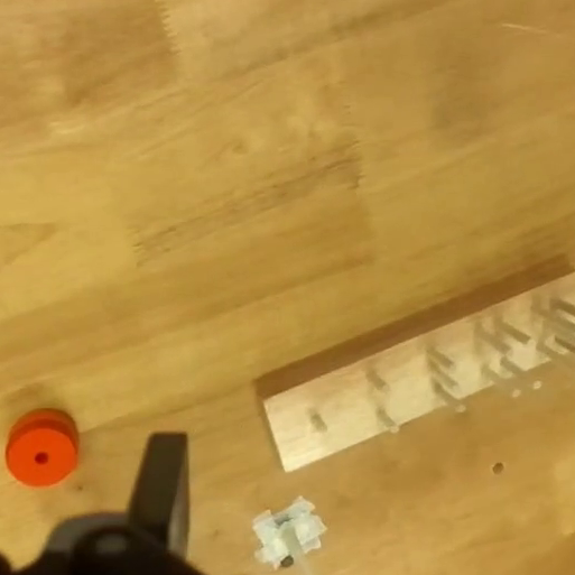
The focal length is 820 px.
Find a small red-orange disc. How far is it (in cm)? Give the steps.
Position in the image: (42, 448)
Edges: (42, 410), (42, 487)
Size in the image = 487 - 410 = 77 px
Real size ≈ 4.1 cm
Depth = focal length * real size / size in the image = 820 * 4.1 / 77 = 43.7 cm
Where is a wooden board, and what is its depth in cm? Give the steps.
Position in the image: (345, 395)
Edges: (264, 417), (573, 316)
Size in the image = sqrt((573 - 264)^2 + (417 - 316)^2) = 325 px
Real size ≈ 20.7 cm
Depth = focal length * real size / size in the image = 820 * 20.7 / 325 = 52.2 cm
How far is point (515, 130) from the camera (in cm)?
47.1
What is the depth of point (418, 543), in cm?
56.6
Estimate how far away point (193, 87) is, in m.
0.407
